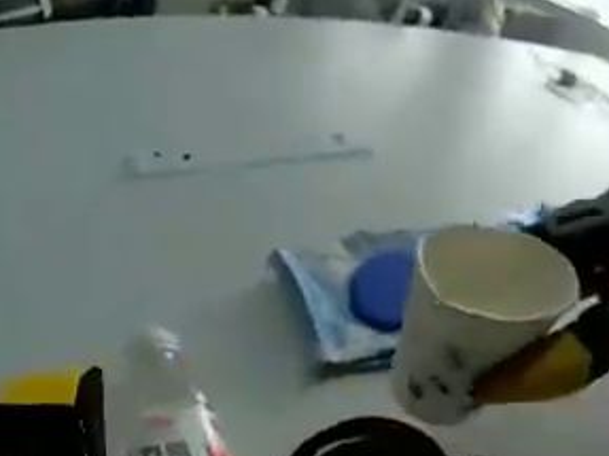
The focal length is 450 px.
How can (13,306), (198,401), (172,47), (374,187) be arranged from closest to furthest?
1. (198,401)
2. (13,306)
3. (374,187)
4. (172,47)

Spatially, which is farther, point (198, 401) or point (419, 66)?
point (419, 66)

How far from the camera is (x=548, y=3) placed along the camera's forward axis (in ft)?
6.885

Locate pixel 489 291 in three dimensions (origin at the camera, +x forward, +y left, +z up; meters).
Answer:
(0.197, -0.085, -0.031)

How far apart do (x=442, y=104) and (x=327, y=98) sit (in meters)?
0.208

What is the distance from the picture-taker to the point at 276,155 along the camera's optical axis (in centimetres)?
50.7

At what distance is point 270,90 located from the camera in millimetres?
644

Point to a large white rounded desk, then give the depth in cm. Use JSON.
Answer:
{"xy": [47, 208], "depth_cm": 37.5}

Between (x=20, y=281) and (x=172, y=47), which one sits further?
(x=172, y=47)

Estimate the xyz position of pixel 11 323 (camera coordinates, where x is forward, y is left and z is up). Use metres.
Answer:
(0.279, 0.218, -0.076)

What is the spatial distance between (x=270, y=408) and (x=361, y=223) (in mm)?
215

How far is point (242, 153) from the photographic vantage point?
498mm

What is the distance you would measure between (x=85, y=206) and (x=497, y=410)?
38.7 centimetres

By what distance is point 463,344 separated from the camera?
0.159 m

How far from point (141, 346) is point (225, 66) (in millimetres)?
552

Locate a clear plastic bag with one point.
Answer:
(349,293)

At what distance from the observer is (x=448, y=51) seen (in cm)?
100.7

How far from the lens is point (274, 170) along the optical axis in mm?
483

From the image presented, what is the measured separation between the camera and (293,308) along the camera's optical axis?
343 millimetres

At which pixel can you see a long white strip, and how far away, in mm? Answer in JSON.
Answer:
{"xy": [249, 158], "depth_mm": 495}
